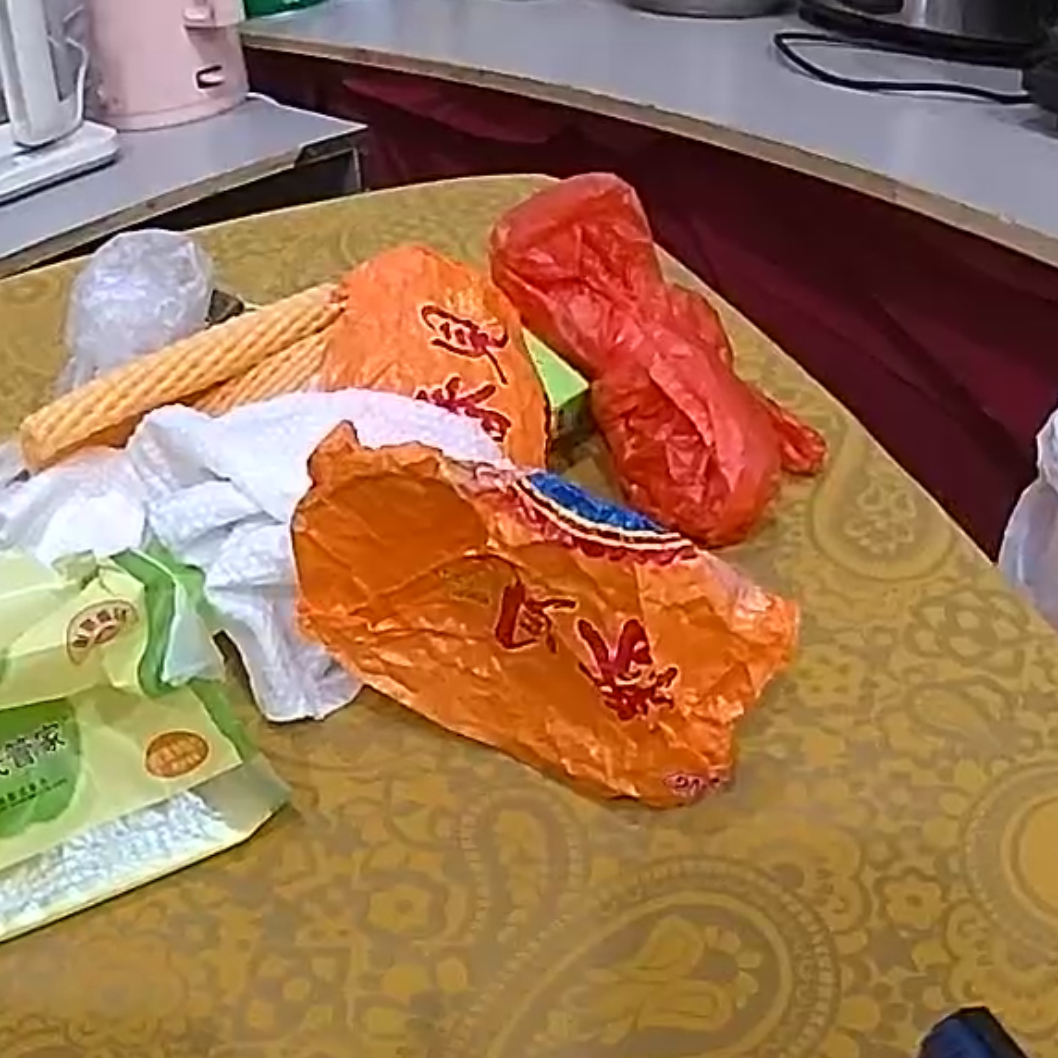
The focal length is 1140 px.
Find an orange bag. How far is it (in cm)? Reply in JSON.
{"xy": [529, 615], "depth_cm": 30.0}
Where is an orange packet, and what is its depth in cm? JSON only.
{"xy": [426, 330], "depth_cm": 37.3}
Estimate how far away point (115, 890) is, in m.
0.300
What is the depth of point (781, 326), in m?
0.826
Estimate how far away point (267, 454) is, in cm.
34.8
